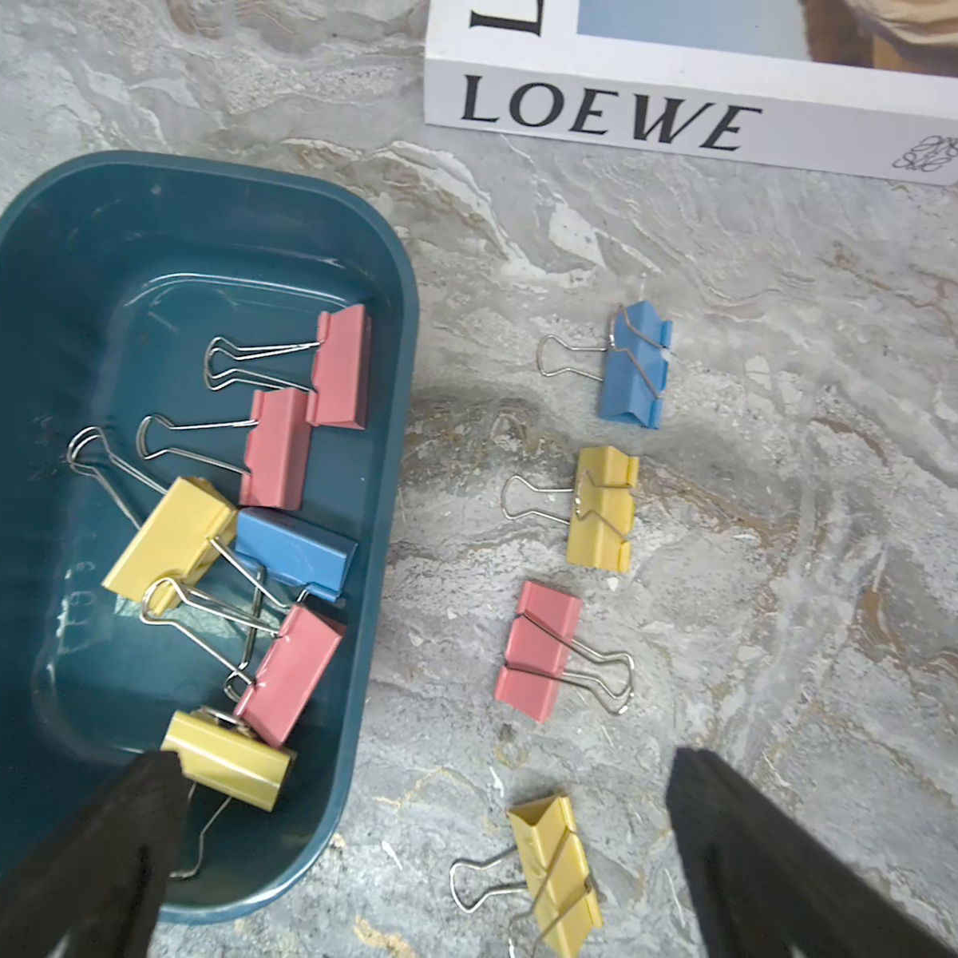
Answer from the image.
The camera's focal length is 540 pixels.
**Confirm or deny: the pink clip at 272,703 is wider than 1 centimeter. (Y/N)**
Y.

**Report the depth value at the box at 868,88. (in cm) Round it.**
Around 24 centimeters.

